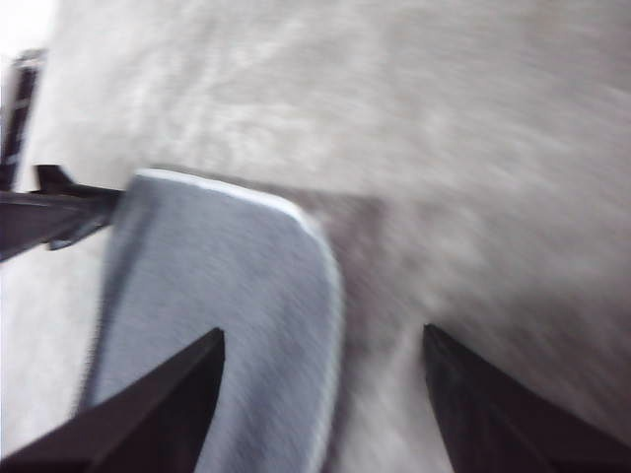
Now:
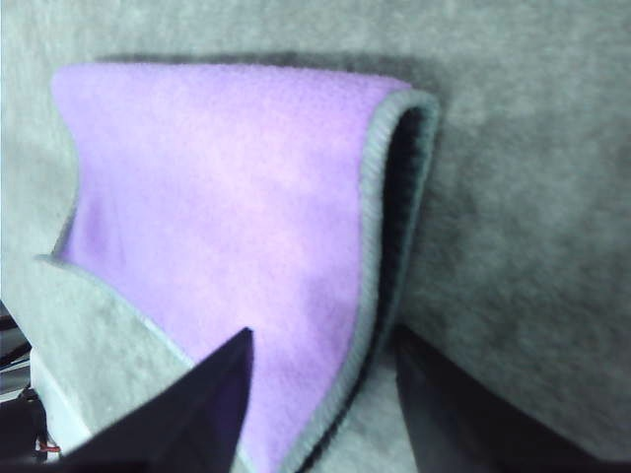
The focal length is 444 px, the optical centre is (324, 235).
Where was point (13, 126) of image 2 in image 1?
[36, 322]
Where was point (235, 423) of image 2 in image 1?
on the gripper
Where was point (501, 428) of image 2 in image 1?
on the gripper
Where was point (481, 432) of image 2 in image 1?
on the gripper
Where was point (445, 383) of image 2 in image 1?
on the gripper
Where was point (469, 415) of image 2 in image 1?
on the gripper
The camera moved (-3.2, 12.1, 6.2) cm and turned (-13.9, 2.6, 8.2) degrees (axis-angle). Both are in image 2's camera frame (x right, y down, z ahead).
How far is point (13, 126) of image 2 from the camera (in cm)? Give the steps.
Match in image 1: (36, 322)
Lens distortion: small
Without the rotation = (36, 322) rotated by (13.9, -2.6, -8.2) degrees = (23, 256)
Shift in y = 256 − 126 = 130 px
Pixels from centre = 256 − 235 = 21 px
Depth = (focal length × move down − pixels from centre × move ahead) / shift = (444 × 12.1 − 21 × 6.2) / 130 = (5372.4 − 130.2) / 130 = 5242.2 / 130 = 40.3 cm
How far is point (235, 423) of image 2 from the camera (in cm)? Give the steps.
Match in image 1: it moves with the camera, so can't triangulate
Depth by eye ≈ 10.3 cm
